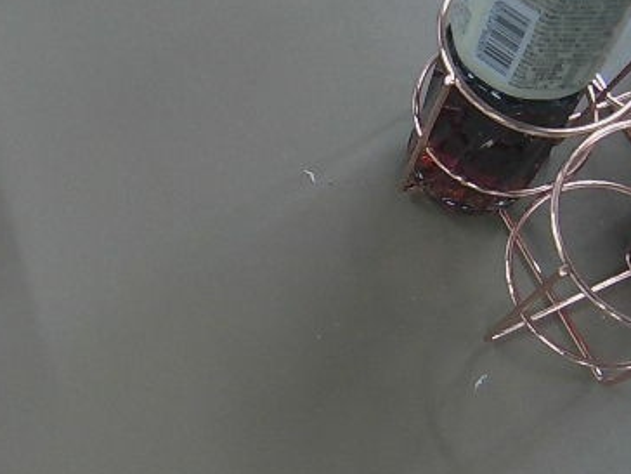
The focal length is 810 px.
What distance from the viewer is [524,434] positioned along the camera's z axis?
1.262ft

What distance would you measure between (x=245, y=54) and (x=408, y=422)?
217 millimetres

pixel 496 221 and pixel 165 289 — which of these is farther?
pixel 496 221

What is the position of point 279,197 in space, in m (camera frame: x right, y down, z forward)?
(-0.019, -0.021, 0.421)

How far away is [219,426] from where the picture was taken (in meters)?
0.376

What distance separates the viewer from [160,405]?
378 millimetres

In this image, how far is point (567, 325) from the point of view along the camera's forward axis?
405 mm

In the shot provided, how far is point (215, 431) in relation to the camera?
37.5 cm

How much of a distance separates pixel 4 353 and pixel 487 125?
0.814 feet

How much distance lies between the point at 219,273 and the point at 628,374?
8.13 inches

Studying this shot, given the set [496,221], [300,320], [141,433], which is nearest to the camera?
[141,433]

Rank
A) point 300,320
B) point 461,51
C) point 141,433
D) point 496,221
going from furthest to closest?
point 496,221 → point 300,320 → point 141,433 → point 461,51

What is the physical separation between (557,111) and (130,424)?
234 millimetres

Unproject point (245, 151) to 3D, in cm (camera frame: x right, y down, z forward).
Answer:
(-3.7, -4.5, 42.9)

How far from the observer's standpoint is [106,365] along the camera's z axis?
38.3 cm

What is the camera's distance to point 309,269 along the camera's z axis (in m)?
0.408

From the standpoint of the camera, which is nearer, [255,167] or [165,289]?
[165,289]

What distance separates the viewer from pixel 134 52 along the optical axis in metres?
0.447

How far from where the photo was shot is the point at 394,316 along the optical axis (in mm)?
402

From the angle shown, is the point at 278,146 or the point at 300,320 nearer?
the point at 300,320

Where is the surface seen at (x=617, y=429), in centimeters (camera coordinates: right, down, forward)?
(14.6, 9.3, 38.9)

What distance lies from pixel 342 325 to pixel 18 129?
0.656 ft

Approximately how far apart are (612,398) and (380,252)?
0.134 metres
